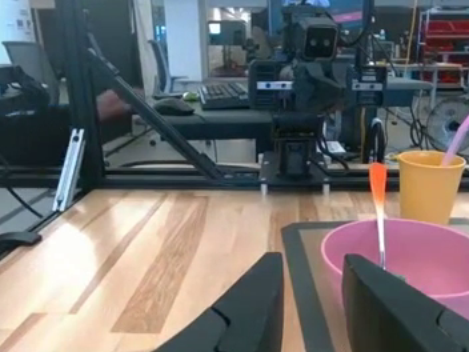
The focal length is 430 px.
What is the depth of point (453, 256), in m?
0.414
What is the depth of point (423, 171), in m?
0.522
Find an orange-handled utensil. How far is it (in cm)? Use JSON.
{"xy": [376, 167], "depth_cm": 47.4}
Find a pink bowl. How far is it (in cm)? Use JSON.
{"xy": [448, 266], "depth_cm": 41.7}
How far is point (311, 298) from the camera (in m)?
0.440
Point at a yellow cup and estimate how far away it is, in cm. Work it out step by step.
Position in the image: (429, 180)
Opposite edges: (400, 181), (457, 190)
Apparent size = √((457 − 400)² + (190 − 181)²) = 58 px
Real size ≈ 6.8 cm
Depth = focal length × real size ÷ apparent size = 430 × 6.8 ÷ 58 = 50.4 cm
